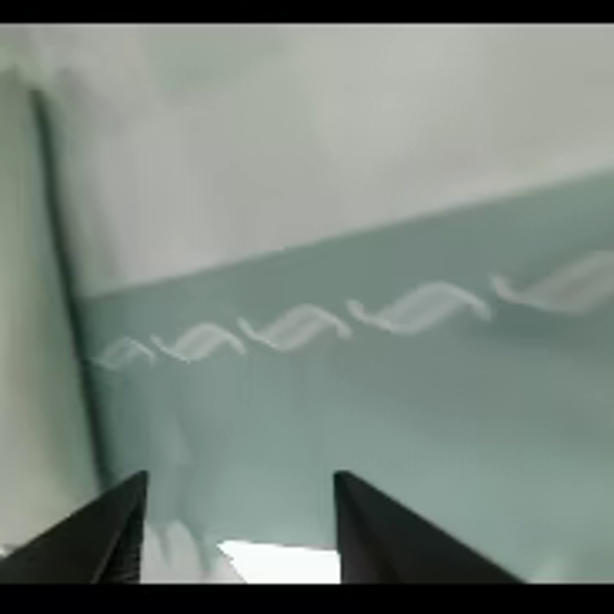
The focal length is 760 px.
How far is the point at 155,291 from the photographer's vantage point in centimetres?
24.1

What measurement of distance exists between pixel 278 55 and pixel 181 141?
1.60 inches

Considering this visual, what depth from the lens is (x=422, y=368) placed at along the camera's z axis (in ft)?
0.64

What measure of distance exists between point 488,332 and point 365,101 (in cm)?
6.0

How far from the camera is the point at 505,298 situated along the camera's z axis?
17.6 centimetres

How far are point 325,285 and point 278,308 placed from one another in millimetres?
18

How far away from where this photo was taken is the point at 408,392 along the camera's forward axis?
0.20 meters

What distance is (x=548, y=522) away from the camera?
0.613 feet

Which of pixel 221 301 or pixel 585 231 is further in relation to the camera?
pixel 221 301

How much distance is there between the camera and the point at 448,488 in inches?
7.86

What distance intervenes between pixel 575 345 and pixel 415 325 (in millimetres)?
37

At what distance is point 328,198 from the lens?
0.20 meters

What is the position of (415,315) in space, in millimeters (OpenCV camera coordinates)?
(26, 2, 190)

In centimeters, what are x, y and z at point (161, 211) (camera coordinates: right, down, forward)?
(-4.4, -2.9, 22.8)

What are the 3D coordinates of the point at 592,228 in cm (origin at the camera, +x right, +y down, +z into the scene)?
(5.7, -1.6, 16.2)

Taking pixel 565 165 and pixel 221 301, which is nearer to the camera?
pixel 565 165

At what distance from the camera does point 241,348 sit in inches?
8.95

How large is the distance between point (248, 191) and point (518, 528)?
11.1 cm

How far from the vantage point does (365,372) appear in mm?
204

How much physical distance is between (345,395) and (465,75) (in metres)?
0.09
